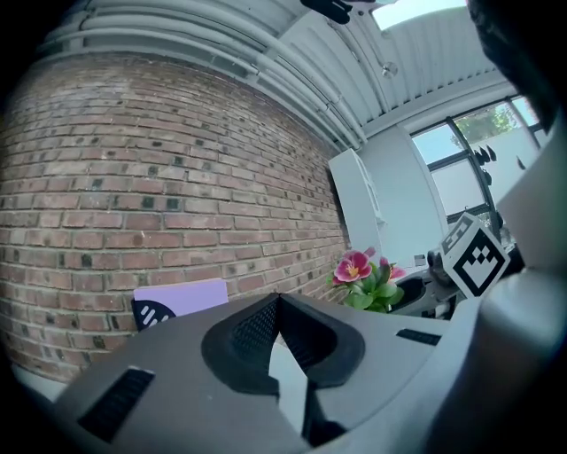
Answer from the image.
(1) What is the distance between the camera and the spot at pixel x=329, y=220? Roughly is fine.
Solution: ~41in.
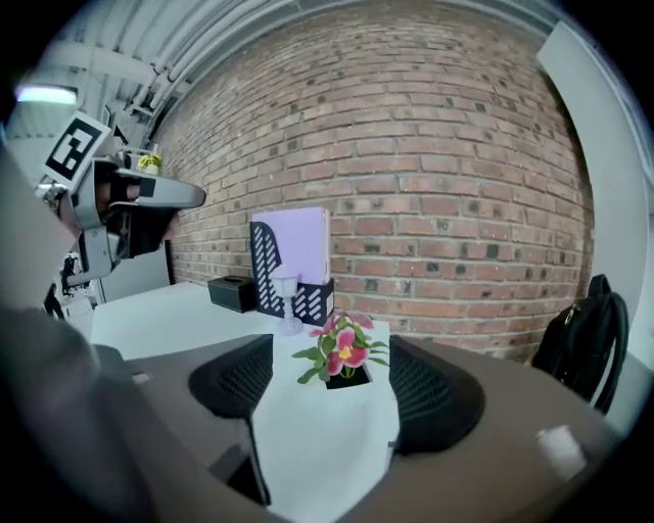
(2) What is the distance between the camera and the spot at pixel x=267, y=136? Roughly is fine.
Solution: ~19in.
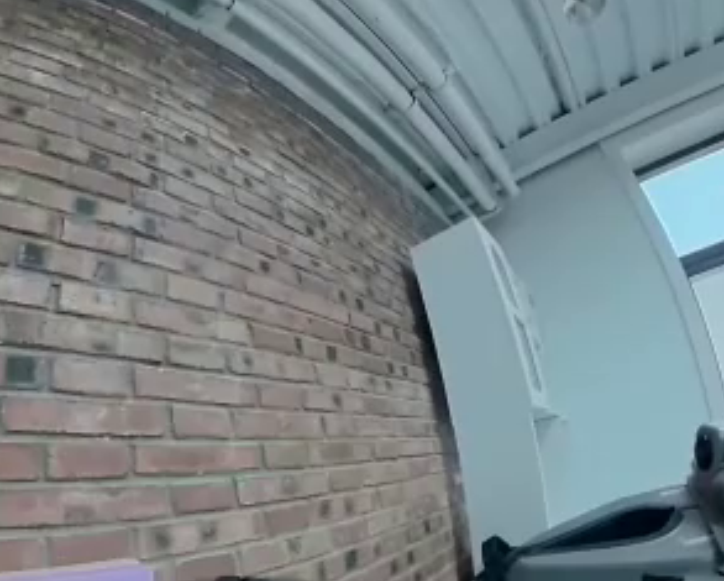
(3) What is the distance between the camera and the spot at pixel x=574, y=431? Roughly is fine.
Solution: ~75in.
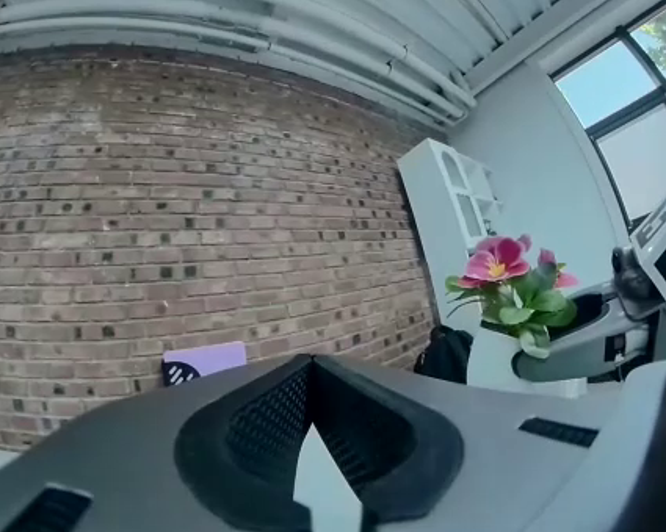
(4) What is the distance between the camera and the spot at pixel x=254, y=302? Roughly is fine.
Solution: ~32in.
